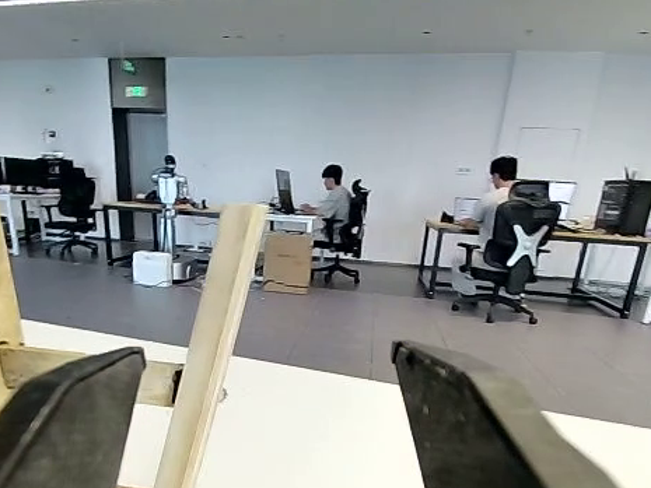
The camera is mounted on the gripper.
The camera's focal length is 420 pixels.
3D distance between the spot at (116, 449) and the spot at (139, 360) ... 2.0 centimetres
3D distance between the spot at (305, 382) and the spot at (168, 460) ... 28.2 centimetres
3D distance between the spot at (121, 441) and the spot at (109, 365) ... 1.7 centimetres
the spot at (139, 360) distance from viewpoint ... 9.1 centimetres
